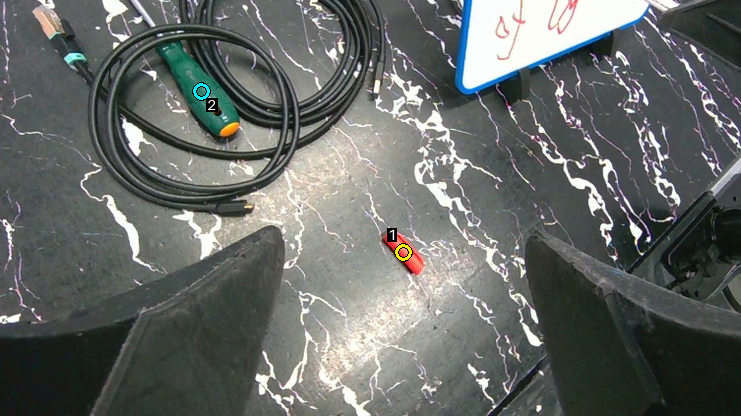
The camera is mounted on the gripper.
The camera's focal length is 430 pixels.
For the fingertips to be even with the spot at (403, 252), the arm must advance 10.4 cm.
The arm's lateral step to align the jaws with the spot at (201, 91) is 15.3 cm left.
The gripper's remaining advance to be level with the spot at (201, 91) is 17.2 cm.
